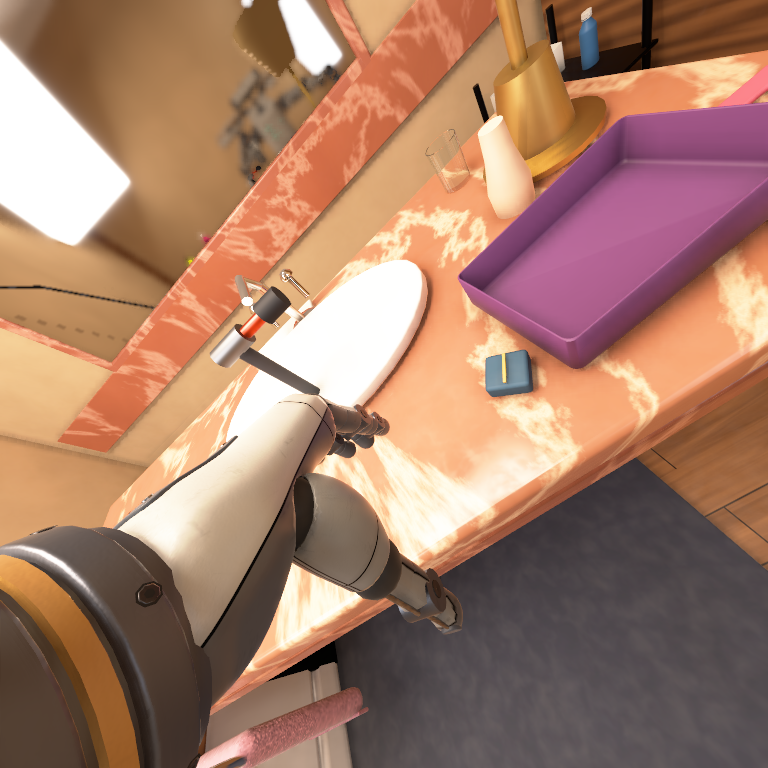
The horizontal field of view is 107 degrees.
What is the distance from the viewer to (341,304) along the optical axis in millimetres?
646

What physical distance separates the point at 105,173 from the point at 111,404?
1126 millimetres

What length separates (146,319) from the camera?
4.406 feet

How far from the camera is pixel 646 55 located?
34.37 inches

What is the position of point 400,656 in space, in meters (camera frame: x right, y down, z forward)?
(0.060, 0.986, 1.025)

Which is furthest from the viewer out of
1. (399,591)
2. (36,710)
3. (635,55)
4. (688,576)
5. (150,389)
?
(150,389)

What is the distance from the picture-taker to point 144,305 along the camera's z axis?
1304 mm

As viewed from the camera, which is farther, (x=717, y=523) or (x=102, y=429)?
(x=102, y=429)

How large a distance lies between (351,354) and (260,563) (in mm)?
474

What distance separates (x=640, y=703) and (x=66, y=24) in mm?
2350

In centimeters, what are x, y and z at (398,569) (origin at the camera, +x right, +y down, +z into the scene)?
(0.6, 7.2, 11.0)

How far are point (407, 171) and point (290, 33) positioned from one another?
58.9 centimetres

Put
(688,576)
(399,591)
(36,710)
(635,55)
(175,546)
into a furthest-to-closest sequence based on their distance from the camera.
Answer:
1. (635,55)
2. (688,576)
3. (399,591)
4. (175,546)
5. (36,710)

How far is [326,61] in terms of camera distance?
39.70 inches

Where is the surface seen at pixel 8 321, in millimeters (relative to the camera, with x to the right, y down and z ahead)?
(-1565, -260, 1180)

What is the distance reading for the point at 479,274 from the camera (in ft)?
1.385

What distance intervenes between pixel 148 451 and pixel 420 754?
203.3cm

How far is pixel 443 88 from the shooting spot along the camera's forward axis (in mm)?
1168

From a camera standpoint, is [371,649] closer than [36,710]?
No

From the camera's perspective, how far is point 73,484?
1568 millimetres

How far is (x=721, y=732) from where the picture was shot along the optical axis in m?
0.605

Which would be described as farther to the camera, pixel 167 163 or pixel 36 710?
pixel 167 163

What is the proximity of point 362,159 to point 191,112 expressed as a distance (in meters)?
0.621
